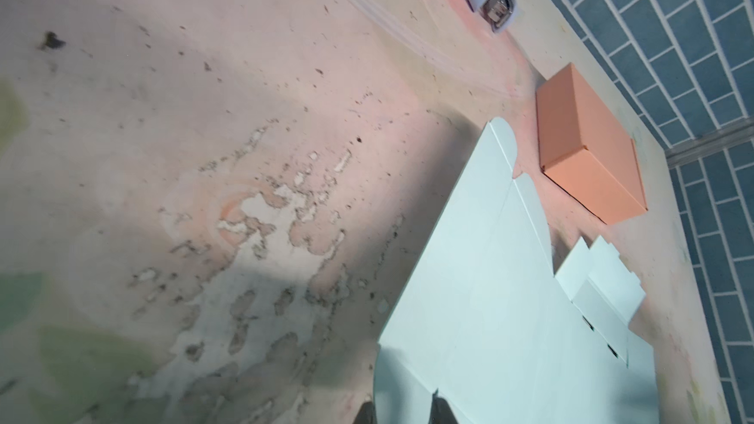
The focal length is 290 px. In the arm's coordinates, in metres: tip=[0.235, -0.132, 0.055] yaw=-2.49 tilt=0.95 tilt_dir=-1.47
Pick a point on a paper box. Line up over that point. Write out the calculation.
Paper box: at (492, 298)
Where the gripper would land: (335, 394)
Error right in the image ≈ 0.092 m
Error up in the image ≈ 0.044 m
Image right, in the arm's axes = (cos(yaw), sin(yaw)) = (cos(-2.49), sin(-2.49)) = (-0.795, -0.606)
Image up, in the arm's axes = (-sin(yaw), cos(yaw)) = (0.606, -0.795)
Move = error right × image right + error up × image up = 0.092 × (-0.795, -0.606) + 0.044 × (0.606, -0.795) = (-0.046, -0.091) m
Target = tip + move = (0.235, -0.132) + (-0.046, -0.091) = (0.189, -0.223) m
Distance to move = √((-0.046)² + (-0.091)²) = 0.102 m
Lined up to begin with (within 0.02 m)? 0.102 ≥ 0.02, so no
